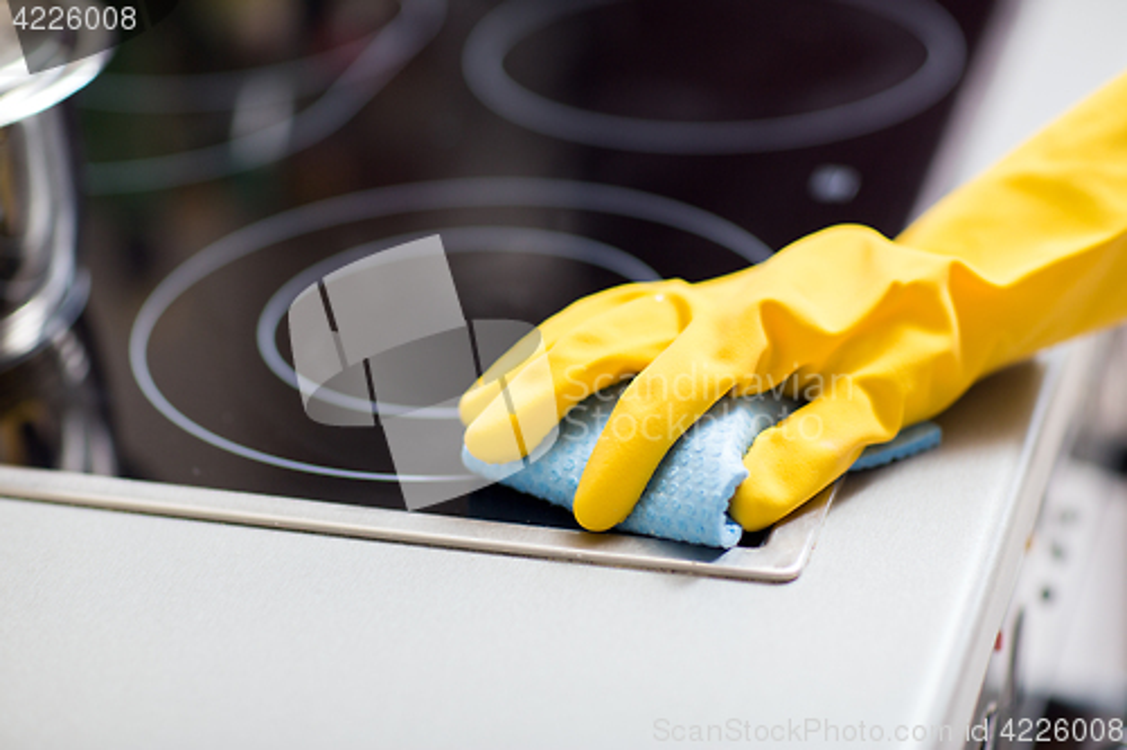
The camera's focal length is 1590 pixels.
Estimate depth: the blue cleaning cloth at column 684, row 467.
(A) 13.6 in
(B) 8.2 in
(C) 37.5 in
(D) 22.6 in
(D) 22.6 in
